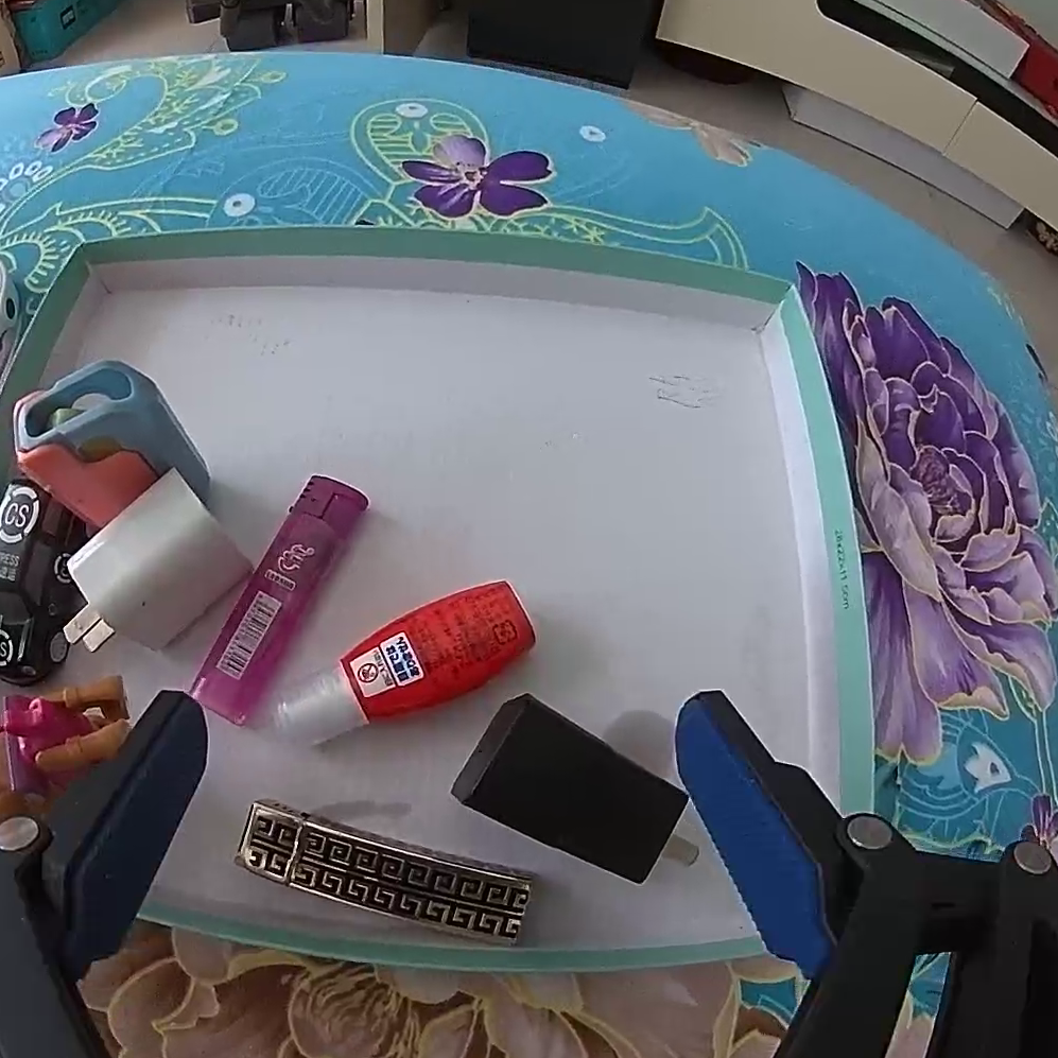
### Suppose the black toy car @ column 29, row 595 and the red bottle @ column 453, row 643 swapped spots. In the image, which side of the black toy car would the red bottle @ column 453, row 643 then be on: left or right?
left

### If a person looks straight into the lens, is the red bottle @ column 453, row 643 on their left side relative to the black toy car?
yes

